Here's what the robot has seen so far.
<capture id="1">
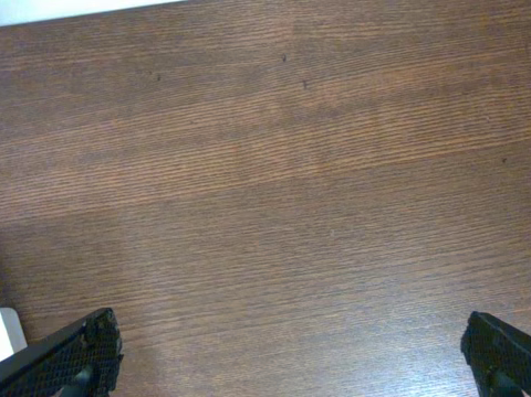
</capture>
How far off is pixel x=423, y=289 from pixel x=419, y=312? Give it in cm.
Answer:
Looks like 1.7 centimetres.
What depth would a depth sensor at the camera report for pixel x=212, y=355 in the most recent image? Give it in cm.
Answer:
Around 26.4 centimetres.
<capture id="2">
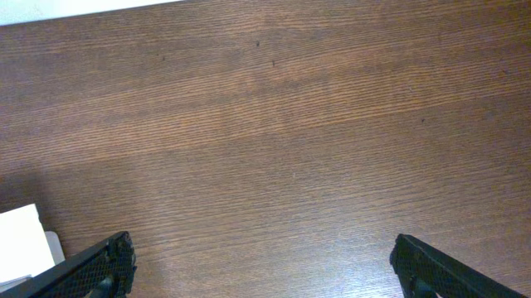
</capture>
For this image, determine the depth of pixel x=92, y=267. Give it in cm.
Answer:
Somewhere near 7.2 centimetres.
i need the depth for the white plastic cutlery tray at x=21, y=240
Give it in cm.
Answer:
It's roughly 24.3 centimetres from the lens.
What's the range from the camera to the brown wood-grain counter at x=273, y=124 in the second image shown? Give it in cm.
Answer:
Maybe 26.9 centimetres.
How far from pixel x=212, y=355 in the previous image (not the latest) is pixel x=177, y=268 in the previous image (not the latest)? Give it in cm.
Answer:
approx 6.8 centimetres
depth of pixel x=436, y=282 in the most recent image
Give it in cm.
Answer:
7.2 centimetres from the camera.
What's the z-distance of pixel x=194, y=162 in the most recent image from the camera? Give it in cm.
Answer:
26.6 centimetres from the camera.
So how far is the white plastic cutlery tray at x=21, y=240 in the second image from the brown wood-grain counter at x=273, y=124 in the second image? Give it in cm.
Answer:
Around 25.5 centimetres, point to point.
